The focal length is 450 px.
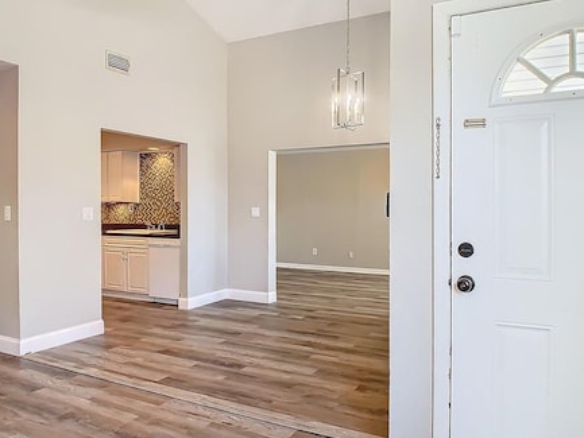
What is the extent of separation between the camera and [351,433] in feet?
8.25

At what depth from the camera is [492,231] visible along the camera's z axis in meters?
1.83

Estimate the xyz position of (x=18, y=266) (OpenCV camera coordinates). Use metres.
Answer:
(-2.33, 0.40, 3.94)

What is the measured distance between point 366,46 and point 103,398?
453cm

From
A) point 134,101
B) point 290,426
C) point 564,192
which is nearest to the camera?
point 564,192

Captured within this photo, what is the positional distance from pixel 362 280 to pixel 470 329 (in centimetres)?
626

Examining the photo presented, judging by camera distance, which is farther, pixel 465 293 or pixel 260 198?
pixel 260 198

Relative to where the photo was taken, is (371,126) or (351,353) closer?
(351,353)

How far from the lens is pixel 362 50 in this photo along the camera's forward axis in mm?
5367

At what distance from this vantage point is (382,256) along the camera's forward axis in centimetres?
860

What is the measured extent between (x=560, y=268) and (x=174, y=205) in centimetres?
615

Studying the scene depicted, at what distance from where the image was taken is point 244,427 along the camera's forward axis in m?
2.61

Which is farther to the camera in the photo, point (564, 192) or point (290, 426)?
point (290, 426)

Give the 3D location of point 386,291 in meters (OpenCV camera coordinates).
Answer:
(1.50, 1.15, 7.04)

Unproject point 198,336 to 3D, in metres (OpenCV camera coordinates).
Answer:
(-0.92, 1.17, 4.55)

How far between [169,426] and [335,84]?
11.5ft

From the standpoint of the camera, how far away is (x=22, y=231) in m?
3.94

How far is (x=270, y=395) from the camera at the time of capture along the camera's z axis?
10.0ft

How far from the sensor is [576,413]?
67.1 inches

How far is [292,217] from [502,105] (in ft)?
25.9

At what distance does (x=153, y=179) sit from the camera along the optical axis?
733 cm

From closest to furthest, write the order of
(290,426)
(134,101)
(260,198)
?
1. (290,426)
2. (134,101)
3. (260,198)

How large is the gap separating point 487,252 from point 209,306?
4.58m
